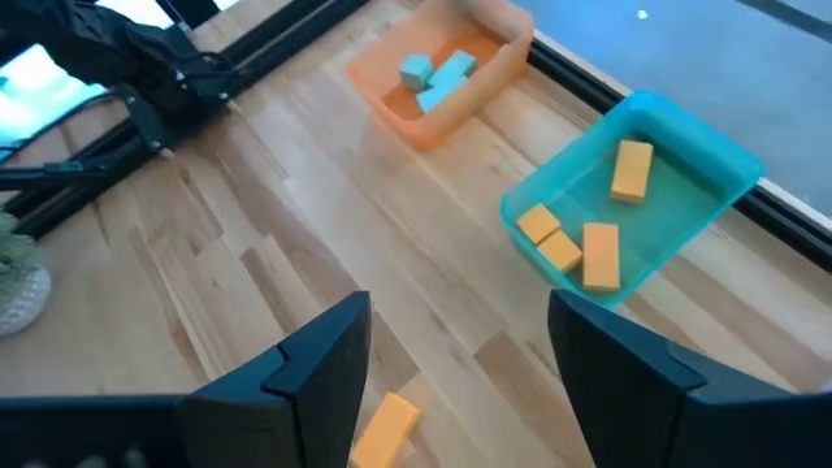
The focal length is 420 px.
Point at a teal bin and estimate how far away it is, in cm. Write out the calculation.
Location: (670, 208)
Edges: (579, 137), (678, 250)
Span in pixels = sqrt((678 - 579)^2 + (250 - 137)^2) = 150 px
Physical span: about 13.7 cm
Distance = focal length * physical span / span in pixels = 420 * 13.7 / 150 = 38.4 cm
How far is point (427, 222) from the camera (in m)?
0.449
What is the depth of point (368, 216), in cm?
46.7
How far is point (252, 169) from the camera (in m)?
0.526
